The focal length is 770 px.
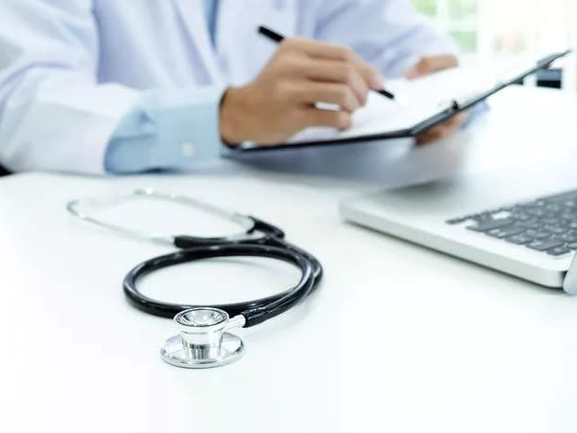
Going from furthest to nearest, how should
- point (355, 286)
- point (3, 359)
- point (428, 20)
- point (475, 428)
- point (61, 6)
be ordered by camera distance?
point (428, 20), point (61, 6), point (355, 286), point (3, 359), point (475, 428)

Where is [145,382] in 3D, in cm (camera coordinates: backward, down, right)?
(-35, 7, -6)

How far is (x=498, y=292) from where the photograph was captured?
436mm

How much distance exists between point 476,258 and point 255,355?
0.55 feet

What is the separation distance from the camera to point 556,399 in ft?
1.06

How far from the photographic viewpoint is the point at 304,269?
17.7 inches

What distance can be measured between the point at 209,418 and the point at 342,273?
0.18m

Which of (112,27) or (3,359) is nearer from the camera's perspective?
(3,359)

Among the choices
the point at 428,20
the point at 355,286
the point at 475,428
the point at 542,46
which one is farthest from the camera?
the point at 542,46

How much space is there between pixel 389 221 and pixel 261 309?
169mm

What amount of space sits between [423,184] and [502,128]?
31 cm

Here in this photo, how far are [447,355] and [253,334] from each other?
0.10 m

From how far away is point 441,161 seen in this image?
2.54 ft

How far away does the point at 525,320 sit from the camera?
40cm

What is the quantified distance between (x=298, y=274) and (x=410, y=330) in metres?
0.10

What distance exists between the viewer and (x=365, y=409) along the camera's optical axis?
12.6 inches

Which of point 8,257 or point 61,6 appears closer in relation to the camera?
point 8,257

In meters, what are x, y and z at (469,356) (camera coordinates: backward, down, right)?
(-0.36, 0.07, 0.09)

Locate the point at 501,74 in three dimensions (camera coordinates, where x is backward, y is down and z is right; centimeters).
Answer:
(-71, -13, 20)

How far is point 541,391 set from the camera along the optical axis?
0.33m

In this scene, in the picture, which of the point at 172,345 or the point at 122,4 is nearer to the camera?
the point at 172,345

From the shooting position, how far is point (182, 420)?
0.32 meters

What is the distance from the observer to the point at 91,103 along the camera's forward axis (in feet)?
2.67
